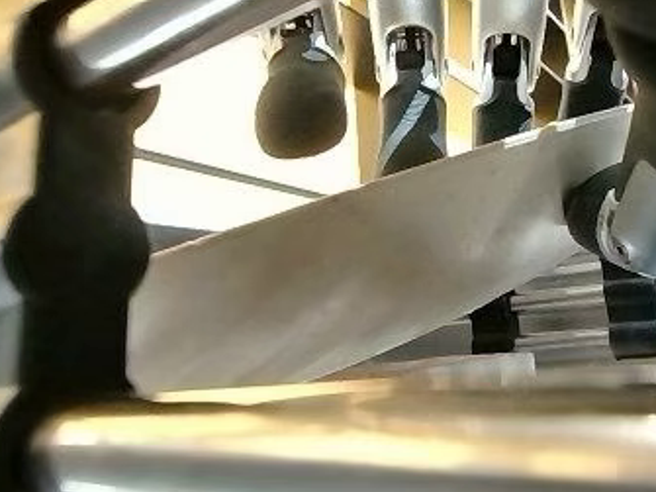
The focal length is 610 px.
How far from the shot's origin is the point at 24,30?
71 mm

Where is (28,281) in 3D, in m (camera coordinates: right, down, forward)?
(-0.030, 0.003, 0.070)

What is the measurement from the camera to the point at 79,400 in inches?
2.87

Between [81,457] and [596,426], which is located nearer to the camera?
[596,426]

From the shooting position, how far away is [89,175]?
74 mm

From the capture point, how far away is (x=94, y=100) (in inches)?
2.93

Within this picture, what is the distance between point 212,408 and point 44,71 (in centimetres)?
4.1

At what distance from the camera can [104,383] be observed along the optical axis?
7.6cm

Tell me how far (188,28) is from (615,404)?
0.052m

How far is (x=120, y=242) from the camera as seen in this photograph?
0.077 metres

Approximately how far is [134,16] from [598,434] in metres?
0.058

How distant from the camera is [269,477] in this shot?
0.053 m

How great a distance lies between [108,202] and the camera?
0.076m

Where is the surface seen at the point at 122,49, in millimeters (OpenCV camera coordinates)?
(-21, -21, 68)

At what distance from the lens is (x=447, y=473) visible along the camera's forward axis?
1.77 inches

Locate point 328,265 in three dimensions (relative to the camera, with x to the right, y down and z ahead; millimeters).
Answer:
(0, 4, 121)

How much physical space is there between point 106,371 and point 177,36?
38mm
